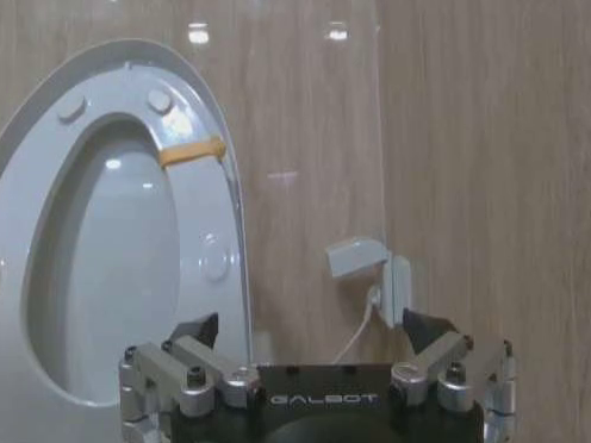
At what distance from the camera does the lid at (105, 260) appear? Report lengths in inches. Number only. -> 22.7
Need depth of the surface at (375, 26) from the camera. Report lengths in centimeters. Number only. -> 89.5
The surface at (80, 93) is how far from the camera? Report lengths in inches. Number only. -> 22.9
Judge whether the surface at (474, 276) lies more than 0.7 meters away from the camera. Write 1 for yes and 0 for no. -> 0
